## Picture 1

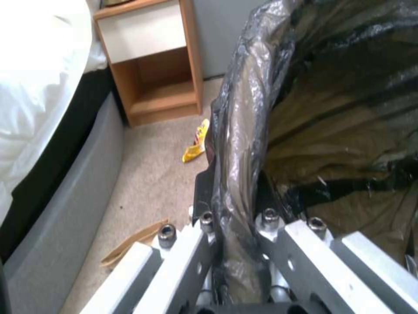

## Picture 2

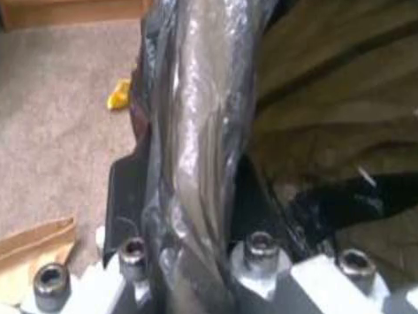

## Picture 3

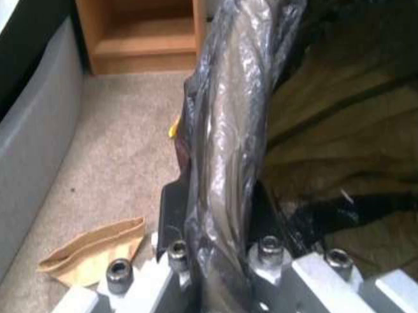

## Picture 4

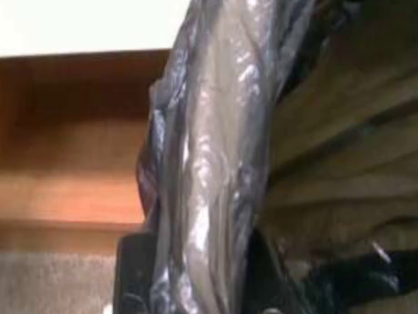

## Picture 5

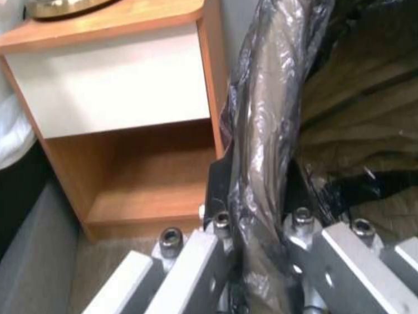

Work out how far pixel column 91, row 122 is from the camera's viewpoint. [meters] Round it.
0.57 m
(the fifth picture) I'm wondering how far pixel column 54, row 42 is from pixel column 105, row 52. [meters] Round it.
0.08 m
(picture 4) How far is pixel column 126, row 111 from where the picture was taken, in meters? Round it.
0.84 m
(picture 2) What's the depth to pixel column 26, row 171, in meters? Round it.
0.82 m
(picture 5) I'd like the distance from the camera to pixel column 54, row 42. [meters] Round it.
0.47 m
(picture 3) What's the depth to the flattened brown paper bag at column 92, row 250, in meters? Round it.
0.67 m
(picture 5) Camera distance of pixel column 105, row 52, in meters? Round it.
0.48 m
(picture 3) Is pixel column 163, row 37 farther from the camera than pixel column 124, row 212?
yes
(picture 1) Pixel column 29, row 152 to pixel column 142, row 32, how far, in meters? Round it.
0.61 m
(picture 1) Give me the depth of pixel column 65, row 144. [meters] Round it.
0.70 m
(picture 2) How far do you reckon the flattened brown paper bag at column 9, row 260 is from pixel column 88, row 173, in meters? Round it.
0.20 m
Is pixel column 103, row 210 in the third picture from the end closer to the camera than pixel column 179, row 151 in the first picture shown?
yes
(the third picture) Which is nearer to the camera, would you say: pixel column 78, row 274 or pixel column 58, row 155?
pixel column 78, row 274
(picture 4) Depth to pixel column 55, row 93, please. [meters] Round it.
0.88 m
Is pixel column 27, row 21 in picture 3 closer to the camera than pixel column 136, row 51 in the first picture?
yes
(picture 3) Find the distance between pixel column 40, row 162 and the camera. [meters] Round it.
0.74 m
